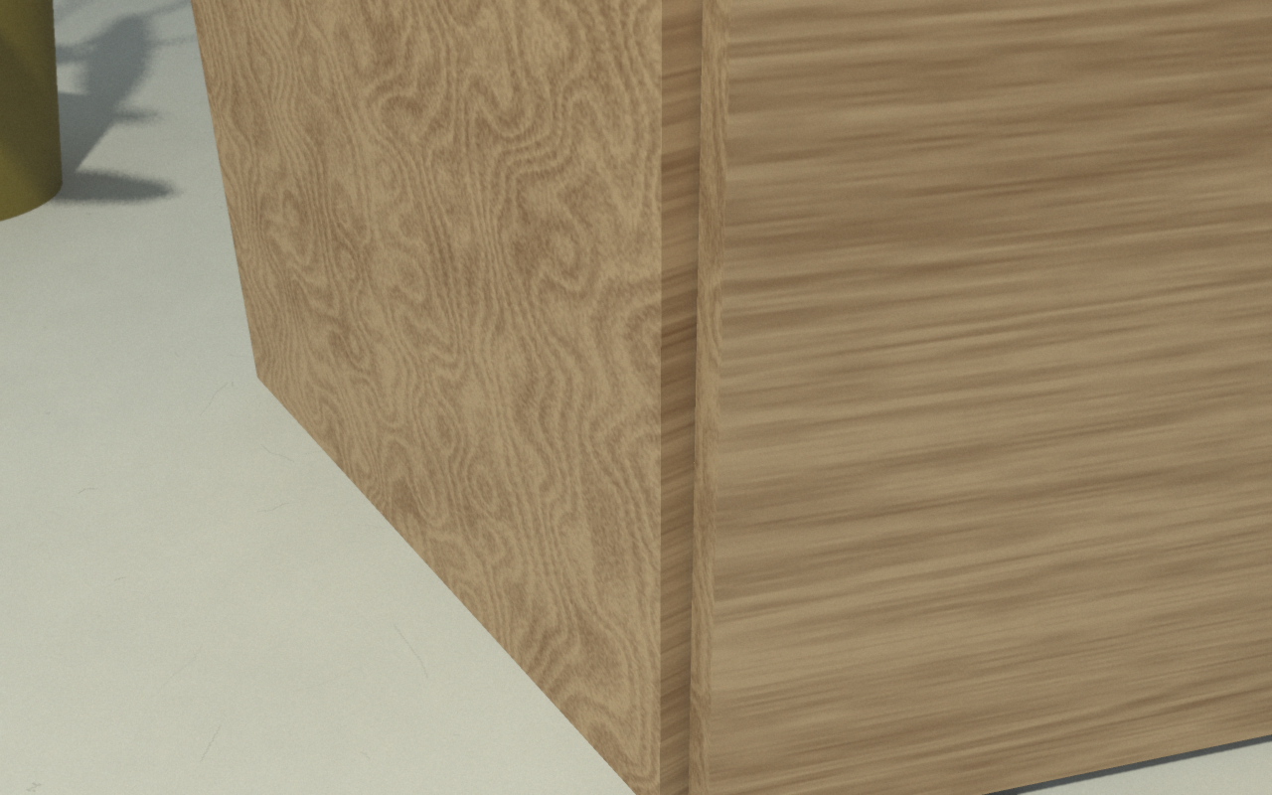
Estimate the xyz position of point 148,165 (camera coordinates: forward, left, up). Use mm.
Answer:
(594, 210, 100)

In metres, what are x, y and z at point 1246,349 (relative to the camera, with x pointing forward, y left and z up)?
(0.242, -0.107, 0.008)

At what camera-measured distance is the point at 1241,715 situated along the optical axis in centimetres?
29.6

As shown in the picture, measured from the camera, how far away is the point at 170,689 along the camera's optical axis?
0.32 m

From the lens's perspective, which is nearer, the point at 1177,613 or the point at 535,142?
the point at 535,142

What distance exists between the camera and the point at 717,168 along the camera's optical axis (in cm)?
20.4

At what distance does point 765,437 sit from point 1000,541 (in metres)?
0.06

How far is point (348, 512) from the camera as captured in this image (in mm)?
379

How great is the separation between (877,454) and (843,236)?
4.3cm

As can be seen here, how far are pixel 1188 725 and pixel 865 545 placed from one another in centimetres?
10.1

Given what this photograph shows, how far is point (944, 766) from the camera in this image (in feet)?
0.92

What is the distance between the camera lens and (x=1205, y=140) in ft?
0.71

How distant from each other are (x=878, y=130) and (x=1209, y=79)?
54 mm

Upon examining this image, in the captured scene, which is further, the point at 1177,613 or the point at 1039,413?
the point at 1177,613

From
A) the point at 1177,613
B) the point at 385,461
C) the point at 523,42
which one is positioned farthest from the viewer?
the point at 385,461

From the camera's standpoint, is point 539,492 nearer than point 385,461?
Yes

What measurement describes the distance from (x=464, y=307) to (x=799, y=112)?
4.36 inches

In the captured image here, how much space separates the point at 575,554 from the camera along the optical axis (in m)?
0.28

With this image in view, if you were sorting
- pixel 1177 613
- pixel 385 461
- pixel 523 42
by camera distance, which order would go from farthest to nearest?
1. pixel 385 461
2. pixel 1177 613
3. pixel 523 42

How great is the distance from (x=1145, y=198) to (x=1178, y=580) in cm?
8.7

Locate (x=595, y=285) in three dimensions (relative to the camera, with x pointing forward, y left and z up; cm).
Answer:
(23.9, 0.7, 1.9)

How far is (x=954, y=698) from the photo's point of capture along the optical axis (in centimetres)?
27.1

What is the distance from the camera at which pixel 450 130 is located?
26.8 centimetres
